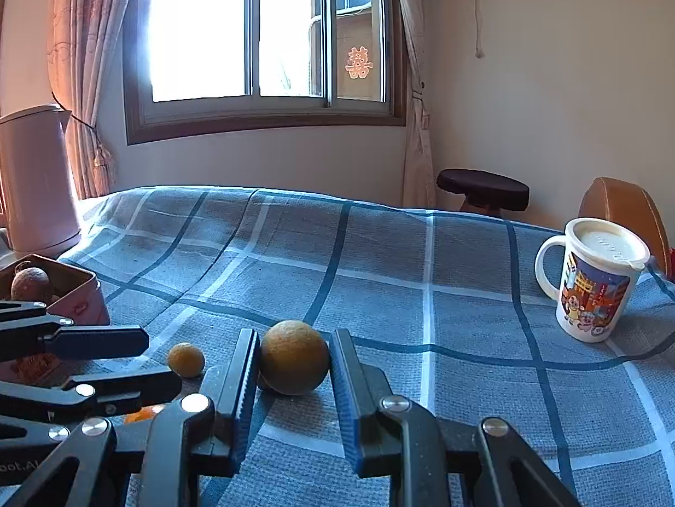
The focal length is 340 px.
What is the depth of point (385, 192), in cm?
226.2
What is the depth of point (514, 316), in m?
0.278
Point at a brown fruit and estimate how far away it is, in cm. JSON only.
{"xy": [30, 286], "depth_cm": 25.8}
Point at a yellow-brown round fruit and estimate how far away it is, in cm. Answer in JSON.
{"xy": [294, 357], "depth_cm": 10.9}
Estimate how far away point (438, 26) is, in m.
1.938
